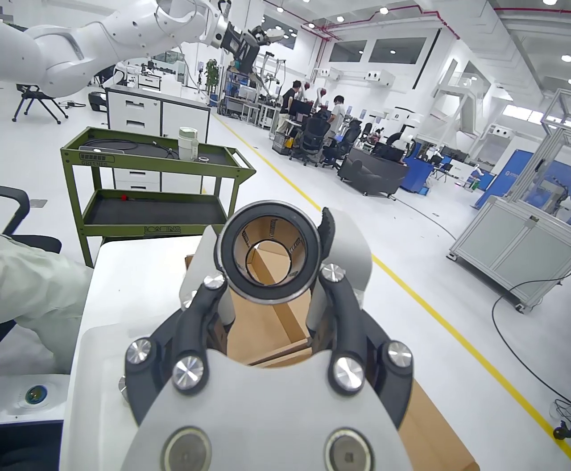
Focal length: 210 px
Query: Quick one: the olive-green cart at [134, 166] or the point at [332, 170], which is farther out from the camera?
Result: It would be the point at [332, 170].
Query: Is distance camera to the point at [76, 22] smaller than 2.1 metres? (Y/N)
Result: N
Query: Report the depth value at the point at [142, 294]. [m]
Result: Roughly 0.54 metres.
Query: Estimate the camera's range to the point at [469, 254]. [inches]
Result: It's 93 inches away.
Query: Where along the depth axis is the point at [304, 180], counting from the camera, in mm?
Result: It's about 3585 millimetres away.
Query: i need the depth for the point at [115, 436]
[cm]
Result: Roughly 31 centimetres.
